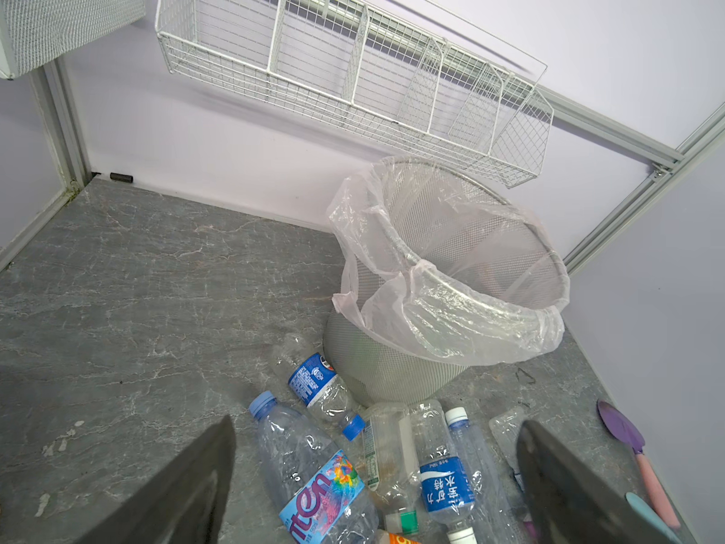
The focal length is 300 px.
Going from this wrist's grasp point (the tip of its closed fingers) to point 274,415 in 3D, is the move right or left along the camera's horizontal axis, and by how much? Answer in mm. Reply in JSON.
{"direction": "left", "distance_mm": 108}

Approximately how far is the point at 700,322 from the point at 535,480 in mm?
834

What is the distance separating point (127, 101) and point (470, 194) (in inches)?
23.48

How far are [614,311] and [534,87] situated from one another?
57.1 cm

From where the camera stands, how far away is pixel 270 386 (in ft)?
1.451

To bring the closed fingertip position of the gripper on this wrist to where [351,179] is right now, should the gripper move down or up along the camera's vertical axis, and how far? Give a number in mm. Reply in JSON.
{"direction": "up", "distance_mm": 138}

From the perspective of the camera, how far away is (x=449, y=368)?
1.216ft

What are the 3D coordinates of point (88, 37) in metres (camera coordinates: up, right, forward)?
(0.229, -0.288, 0.321)

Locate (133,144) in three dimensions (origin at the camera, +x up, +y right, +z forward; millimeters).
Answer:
(224, -432, 579)

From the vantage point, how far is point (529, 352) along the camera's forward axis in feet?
0.908

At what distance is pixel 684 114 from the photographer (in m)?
0.620

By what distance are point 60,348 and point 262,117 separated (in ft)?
1.448

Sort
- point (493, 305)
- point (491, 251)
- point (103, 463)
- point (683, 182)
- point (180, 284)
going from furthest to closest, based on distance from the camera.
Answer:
point (683, 182)
point (180, 284)
point (491, 251)
point (103, 463)
point (493, 305)

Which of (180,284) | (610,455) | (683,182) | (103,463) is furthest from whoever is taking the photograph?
(683,182)

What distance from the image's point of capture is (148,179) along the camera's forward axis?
62.6 cm

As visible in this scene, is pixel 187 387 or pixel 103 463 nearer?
pixel 103 463

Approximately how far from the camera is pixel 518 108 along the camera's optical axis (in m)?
0.565

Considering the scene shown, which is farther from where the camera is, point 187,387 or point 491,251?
point 491,251

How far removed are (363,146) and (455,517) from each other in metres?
0.581

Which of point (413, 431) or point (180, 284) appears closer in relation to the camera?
point (413, 431)

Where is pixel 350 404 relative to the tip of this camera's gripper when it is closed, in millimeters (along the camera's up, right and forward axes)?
(-118, -17, 323)

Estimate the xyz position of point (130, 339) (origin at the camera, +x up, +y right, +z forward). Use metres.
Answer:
(-0.085, -0.314, 0.420)

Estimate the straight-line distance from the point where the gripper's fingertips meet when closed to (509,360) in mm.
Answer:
234

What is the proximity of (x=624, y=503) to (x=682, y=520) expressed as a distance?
0.818 m

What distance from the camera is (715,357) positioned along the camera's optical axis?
583 mm

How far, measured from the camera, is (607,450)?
1.904 feet

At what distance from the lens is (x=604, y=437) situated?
59.8cm
